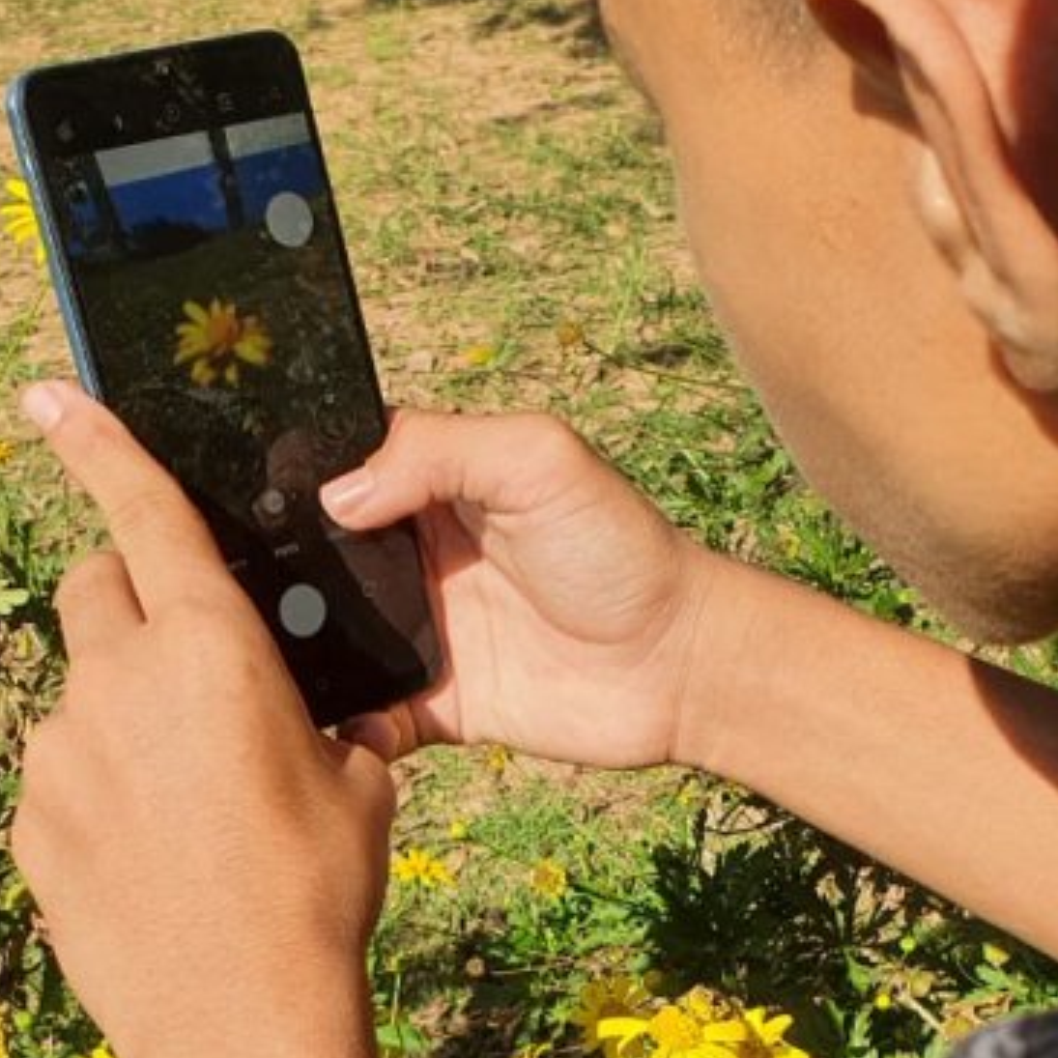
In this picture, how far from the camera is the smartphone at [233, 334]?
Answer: It's 628 millimetres away.
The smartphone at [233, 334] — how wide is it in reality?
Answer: My estimate is 61 millimetres.
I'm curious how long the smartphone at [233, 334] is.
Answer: It's 152 millimetres long.
